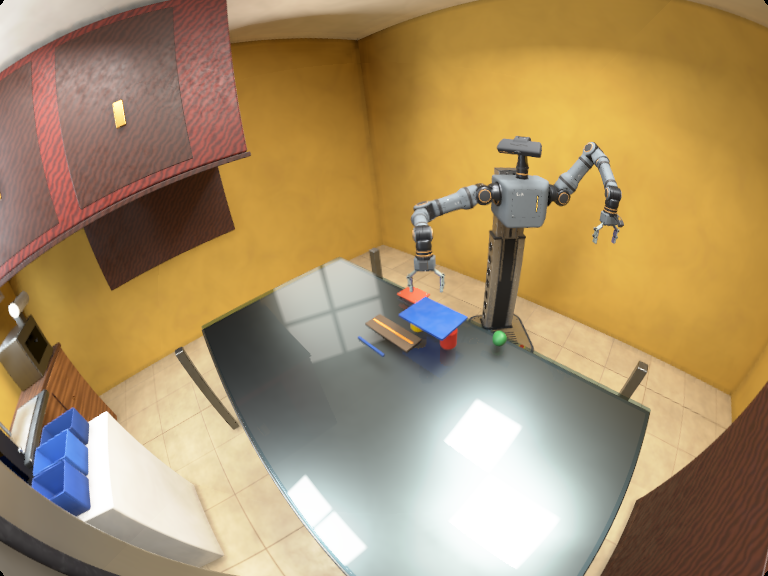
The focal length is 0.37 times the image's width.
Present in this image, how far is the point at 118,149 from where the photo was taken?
0.87 metres

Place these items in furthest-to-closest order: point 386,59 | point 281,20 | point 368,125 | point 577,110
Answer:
point 368,125
point 386,59
point 281,20
point 577,110

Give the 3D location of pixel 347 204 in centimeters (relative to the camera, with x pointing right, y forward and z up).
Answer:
(-42.9, 326.5, 98.2)

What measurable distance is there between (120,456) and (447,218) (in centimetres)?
313.5

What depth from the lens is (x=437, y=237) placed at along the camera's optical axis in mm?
3069

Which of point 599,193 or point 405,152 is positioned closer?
point 599,193

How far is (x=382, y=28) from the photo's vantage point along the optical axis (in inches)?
83.20

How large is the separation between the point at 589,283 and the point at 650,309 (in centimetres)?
58.7

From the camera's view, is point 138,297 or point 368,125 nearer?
point 138,297

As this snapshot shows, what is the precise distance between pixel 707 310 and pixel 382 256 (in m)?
3.47

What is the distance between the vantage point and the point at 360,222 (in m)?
3.49

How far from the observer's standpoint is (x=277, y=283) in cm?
300.3

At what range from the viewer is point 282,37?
1.91 m

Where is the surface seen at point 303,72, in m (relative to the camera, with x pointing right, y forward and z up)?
(-0.815, 2.259, 2.182)

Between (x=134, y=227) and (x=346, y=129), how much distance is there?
7.827 ft

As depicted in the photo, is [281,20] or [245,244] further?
[245,244]

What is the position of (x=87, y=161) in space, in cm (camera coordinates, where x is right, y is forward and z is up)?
(-146.7, 76.8, 62.6)

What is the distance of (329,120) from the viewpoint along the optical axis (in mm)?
2688

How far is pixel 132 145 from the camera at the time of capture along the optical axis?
36.30 inches

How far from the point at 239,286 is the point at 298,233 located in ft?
2.78

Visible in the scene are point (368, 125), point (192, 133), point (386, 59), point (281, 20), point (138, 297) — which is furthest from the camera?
point (368, 125)

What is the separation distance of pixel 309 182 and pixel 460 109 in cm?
168.4

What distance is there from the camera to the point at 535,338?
6.833 ft
